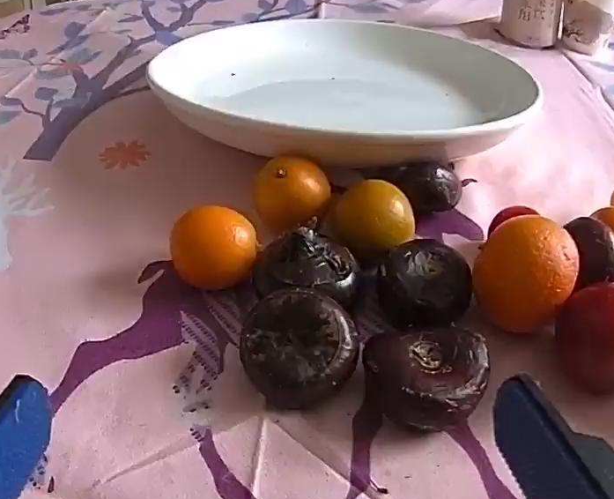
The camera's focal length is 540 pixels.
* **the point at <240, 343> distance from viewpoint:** 19.0 cm
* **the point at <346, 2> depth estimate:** 58.3 cm
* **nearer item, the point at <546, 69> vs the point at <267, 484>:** The point at <267, 484>
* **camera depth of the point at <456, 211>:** 27.7 cm
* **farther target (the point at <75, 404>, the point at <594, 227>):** The point at <594, 227>
